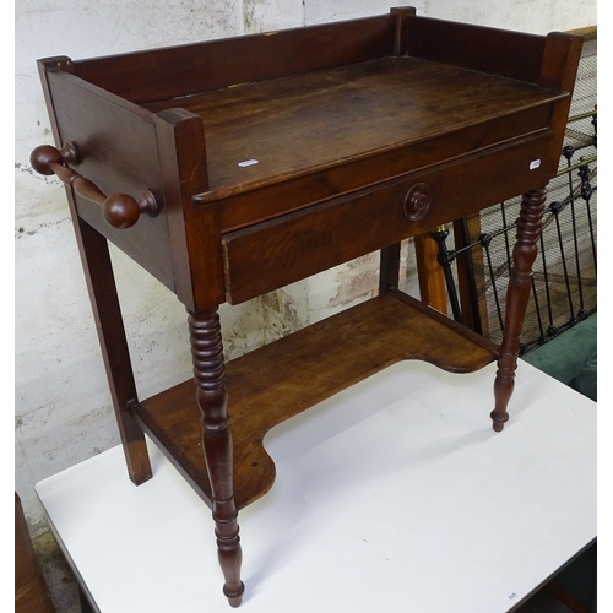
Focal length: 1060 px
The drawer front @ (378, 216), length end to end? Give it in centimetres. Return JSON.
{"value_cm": 55}
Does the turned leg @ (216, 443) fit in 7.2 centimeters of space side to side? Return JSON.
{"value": true}
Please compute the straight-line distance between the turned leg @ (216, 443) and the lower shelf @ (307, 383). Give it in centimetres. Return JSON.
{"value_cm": 43}
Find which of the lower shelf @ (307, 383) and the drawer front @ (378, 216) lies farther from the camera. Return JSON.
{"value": "lower shelf"}
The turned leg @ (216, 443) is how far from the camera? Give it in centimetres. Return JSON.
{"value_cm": 169}
